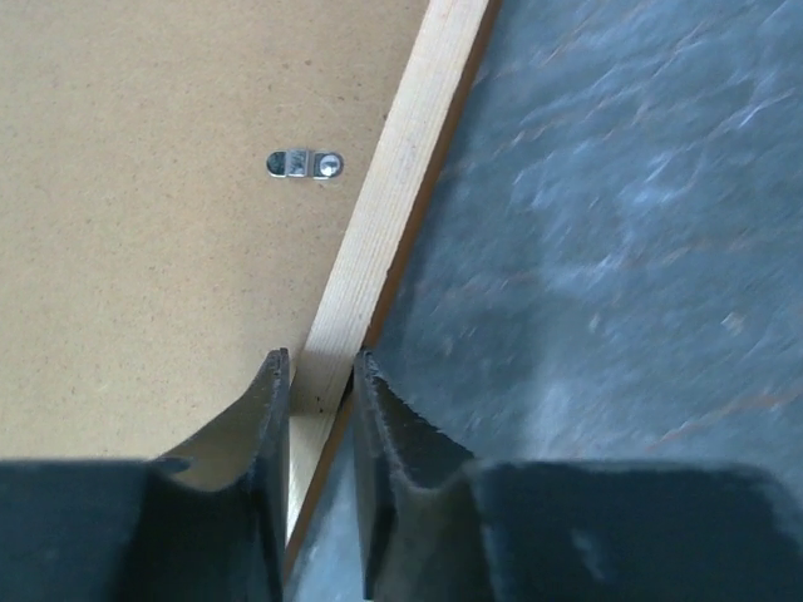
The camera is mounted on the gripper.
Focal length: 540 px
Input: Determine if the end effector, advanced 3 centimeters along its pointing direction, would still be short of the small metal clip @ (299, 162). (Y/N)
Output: Y.
